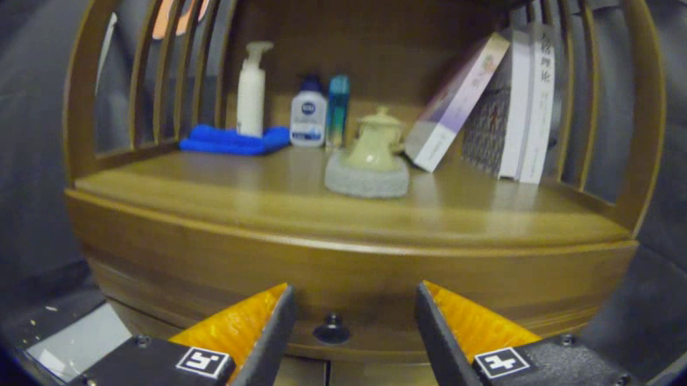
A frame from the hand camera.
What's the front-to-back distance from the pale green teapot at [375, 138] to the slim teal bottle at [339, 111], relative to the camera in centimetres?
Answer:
approximately 21.2 centimeters
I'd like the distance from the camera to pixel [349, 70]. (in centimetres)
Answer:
approximately 45.2 centimeters
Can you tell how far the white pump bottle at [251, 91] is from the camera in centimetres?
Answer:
approximately 40.0 centimeters
